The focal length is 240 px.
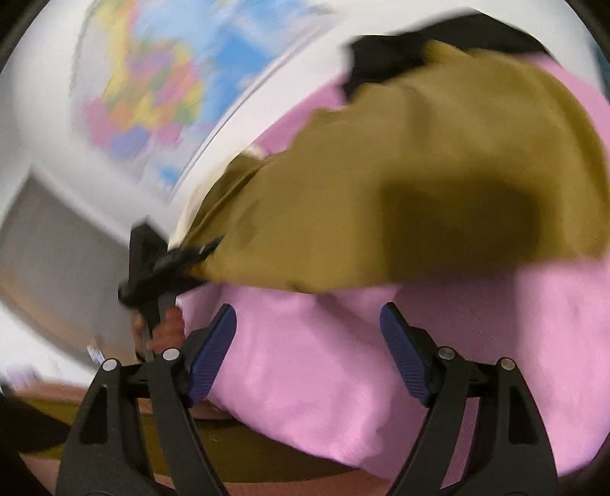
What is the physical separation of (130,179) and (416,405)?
3.733ft

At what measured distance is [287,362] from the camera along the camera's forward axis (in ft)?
0.609

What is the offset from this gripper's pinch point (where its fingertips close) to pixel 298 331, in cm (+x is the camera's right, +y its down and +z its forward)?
(-0.7, 3.6, 6.4)

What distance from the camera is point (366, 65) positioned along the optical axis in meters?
0.263

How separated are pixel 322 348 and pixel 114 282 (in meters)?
1.591

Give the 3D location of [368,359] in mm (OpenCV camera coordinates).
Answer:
(41, 74, 138)

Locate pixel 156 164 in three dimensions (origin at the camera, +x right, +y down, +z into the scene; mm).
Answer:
(-543, -300, 683)

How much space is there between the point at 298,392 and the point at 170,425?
0.142 metres

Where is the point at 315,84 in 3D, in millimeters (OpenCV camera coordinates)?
(19, -337, 400)

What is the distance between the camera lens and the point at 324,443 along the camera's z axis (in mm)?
122

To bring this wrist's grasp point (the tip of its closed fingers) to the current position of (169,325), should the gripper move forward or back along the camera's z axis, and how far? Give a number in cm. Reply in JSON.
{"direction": "forward", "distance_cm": 12.6}

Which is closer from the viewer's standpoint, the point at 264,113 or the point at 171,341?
the point at 171,341

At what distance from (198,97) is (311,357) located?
60.7cm

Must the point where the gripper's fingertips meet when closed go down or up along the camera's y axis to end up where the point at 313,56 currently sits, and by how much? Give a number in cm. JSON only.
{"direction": "up", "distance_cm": 40.8}

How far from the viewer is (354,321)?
161 mm

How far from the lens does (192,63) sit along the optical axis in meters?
0.369

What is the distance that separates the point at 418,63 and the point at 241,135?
0.469m

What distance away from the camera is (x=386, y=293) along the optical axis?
15.2 cm

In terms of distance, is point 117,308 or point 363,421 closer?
point 363,421

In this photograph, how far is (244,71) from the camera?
15.40 inches

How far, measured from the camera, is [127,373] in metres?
0.063

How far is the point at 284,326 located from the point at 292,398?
0.223ft

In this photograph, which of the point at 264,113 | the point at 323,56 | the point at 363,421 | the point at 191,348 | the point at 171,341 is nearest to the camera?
the point at 191,348

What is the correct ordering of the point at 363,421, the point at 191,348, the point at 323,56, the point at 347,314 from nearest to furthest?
the point at 191,348 < the point at 363,421 < the point at 347,314 < the point at 323,56

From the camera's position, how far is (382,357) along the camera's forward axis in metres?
0.133

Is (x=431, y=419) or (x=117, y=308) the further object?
(x=117, y=308)

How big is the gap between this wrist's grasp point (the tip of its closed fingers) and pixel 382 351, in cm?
5.8
